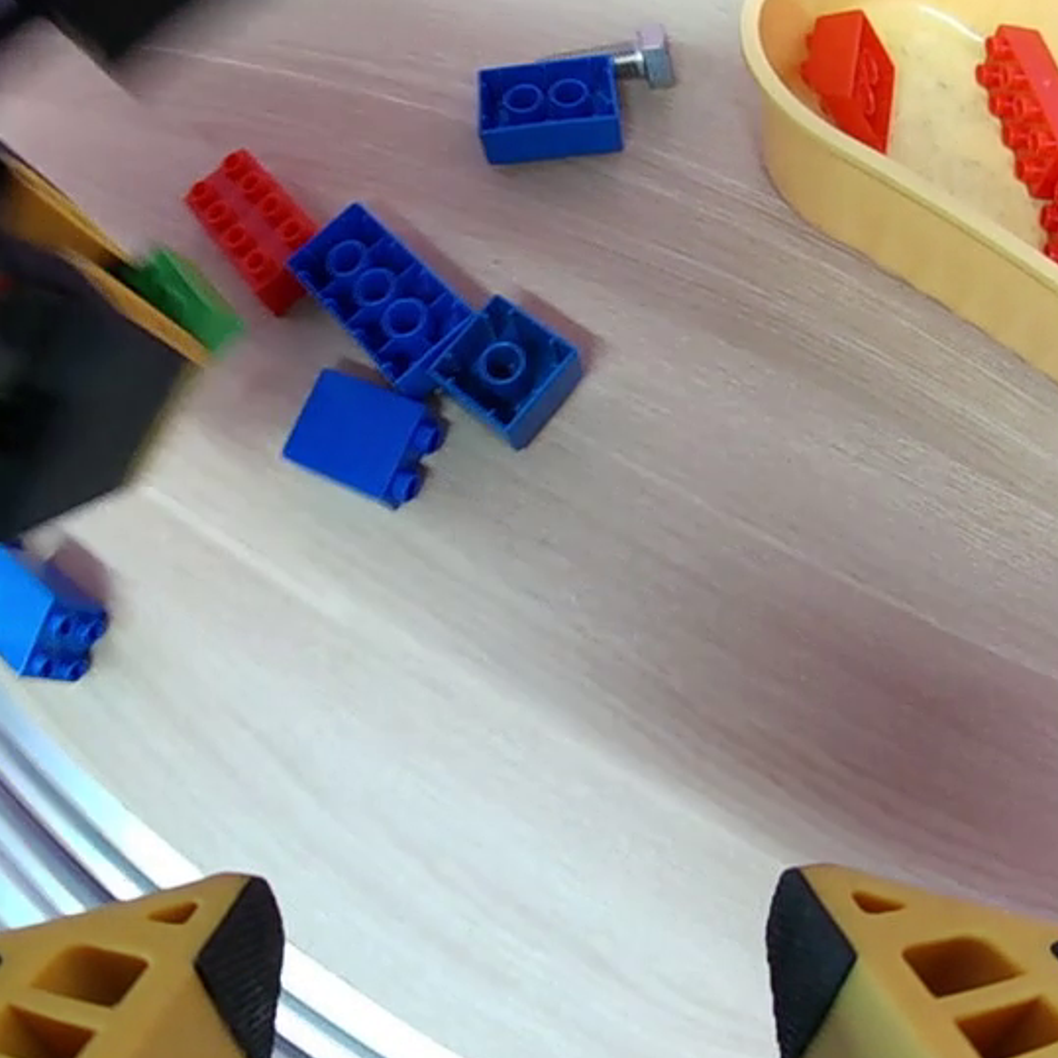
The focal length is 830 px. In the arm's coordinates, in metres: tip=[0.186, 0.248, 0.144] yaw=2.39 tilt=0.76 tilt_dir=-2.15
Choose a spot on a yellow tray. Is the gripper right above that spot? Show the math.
Yellow tray: at (880, 205)
Going straight down, the gripper lands at: (603, 812)
Offset right in the image ≈ 0.087 m
Offset up in the image ≈ 0.156 m
Image right, in the arm's axes = (cos(yaw), sin(yaw)) = (cos(2.39), sin(2.39)) = (-0.731, 0.683)
Image up, in the arm's axes = (-sin(yaw), cos(yaw)) = (-0.683, -0.731)
Move = offset right × image right + offset up × image up = 0.087 × (-0.731, 0.683) + 0.156 × (-0.683, -0.731) = (-0.170, -0.055) m
Goal = tip + move = (0.186, 0.248) + (-0.170, -0.055) = (0.016, 0.193) m
Distance to move = √((-0.170)² + (-0.055)²) = 0.179 m
Lined up (within 0.02 m)? 0.179 ≥ 0.02, so no
